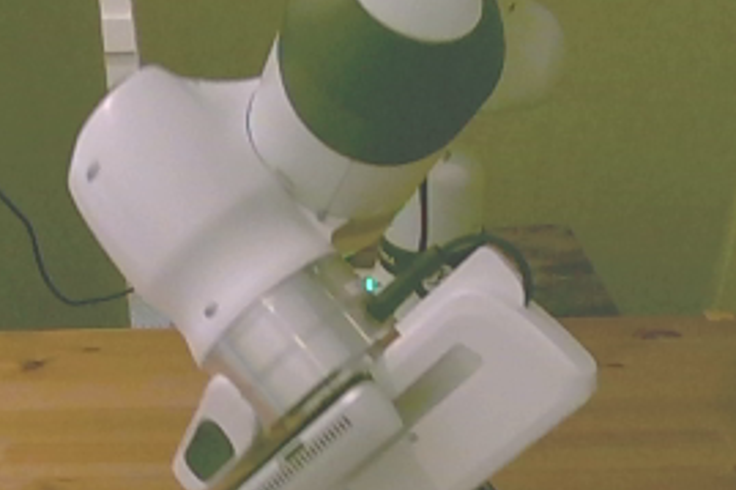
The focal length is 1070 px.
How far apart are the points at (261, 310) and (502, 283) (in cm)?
10.4
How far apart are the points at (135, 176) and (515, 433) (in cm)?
20.2
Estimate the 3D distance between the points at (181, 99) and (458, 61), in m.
0.130
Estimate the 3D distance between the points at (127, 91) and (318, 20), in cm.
10.1
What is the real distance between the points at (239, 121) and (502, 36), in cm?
13.5
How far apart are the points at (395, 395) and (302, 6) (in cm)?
16.9
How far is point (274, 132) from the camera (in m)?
0.497
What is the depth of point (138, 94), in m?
0.489
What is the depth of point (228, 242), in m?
0.475
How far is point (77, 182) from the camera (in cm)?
49.8
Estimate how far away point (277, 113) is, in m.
0.488
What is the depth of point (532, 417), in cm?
45.0
